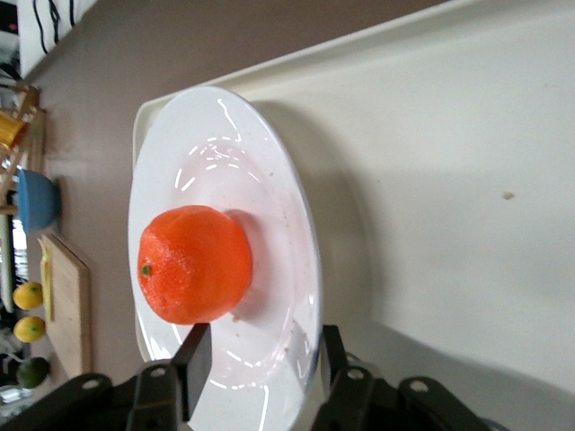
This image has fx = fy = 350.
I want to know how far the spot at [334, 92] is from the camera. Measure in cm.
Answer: Maybe 17.5 centimetres.
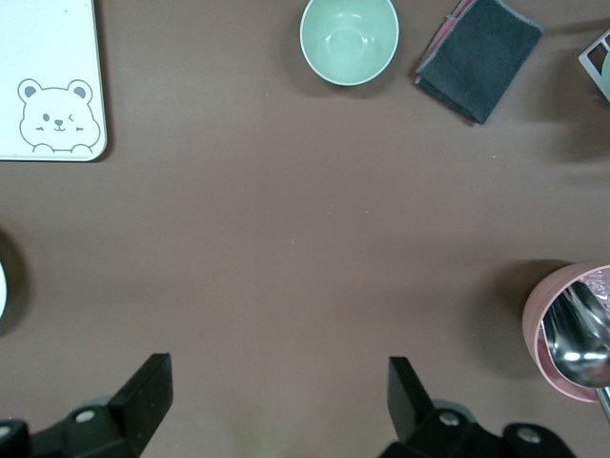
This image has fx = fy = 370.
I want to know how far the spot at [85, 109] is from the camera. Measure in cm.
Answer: Maybe 51.5 centimetres.
